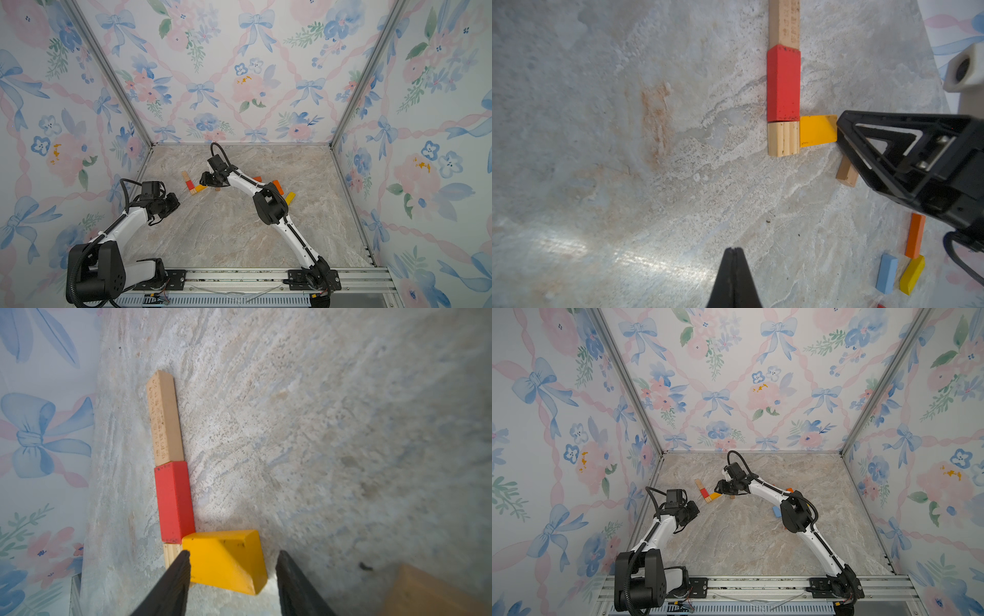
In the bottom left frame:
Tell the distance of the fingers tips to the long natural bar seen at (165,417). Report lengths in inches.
The gap is 4.4 inches.

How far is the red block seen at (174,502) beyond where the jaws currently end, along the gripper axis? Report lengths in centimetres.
Looks like 4.3 centimetres.

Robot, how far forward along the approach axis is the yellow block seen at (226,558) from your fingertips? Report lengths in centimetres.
0.5 centimetres more.

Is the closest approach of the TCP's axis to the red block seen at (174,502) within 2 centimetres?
No

